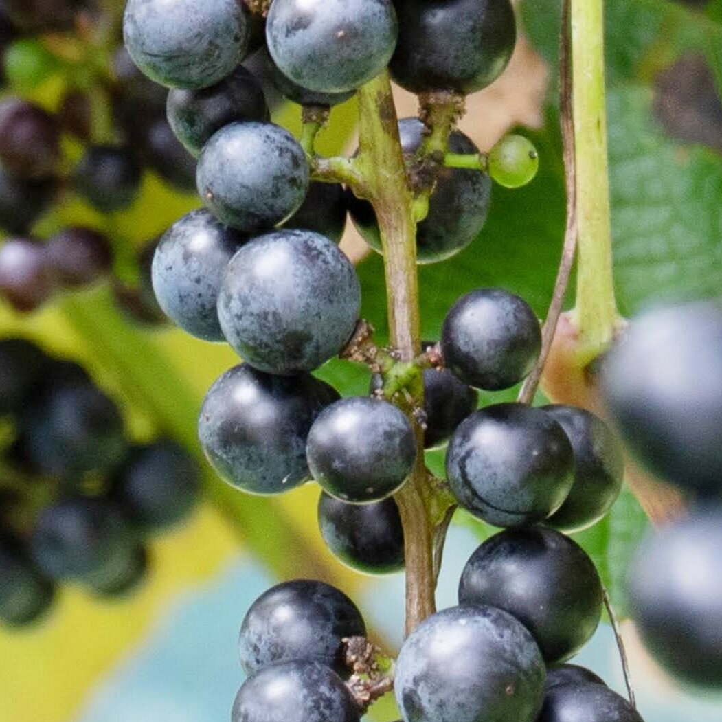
(1) If you measured straight from the round blue-black grape at (720, 597) to the grape stem at (402, 319) with a ruler, what would you get?
(a) 11.4 cm
(b) 5.7 cm
(c) 23.0 cm
(d) 2.8 cm
Solution: (b) 5.7 cm
(2) Need depth of the round blue-black grape at (720, 597) from the camera.
(a) 12.6 cm
(b) 24.2 cm
Solution: (a) 12.6 cm
(3) How far does the grape stem at (402, 319) lie from the point of view of this shot?
(a) 61.0 cm
(b) 17.6 cm
(c) 113.4 cm
(d) 32.8 cm
Solution: (b) 17.6 cm
